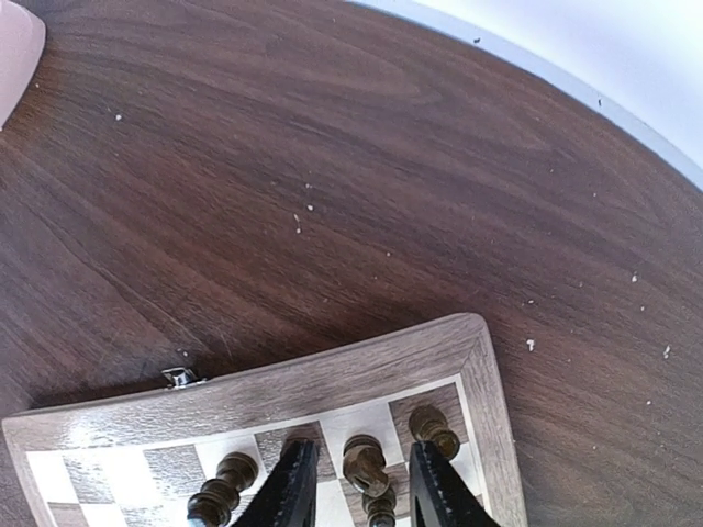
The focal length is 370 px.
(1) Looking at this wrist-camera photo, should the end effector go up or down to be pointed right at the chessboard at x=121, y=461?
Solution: down
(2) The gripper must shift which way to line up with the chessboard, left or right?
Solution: left
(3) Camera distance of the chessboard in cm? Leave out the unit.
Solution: 14.3
